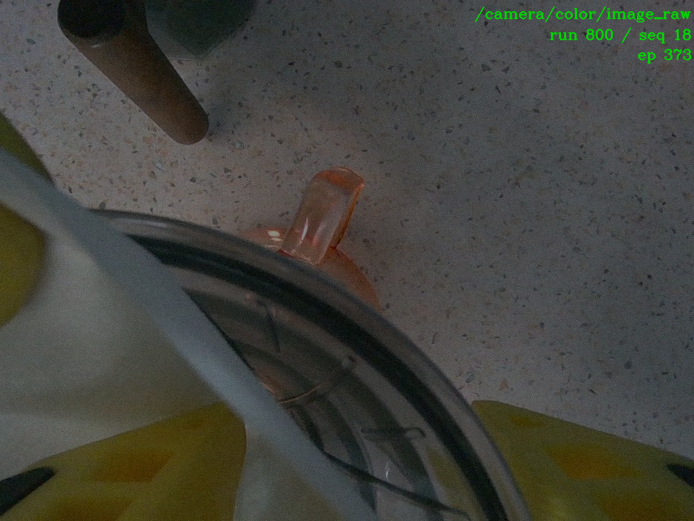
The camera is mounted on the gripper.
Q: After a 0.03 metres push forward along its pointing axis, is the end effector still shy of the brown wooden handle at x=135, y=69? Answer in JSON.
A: {"value": true}
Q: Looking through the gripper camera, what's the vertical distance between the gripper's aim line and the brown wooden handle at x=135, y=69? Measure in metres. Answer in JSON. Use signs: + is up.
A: {"up_m": 0.069}
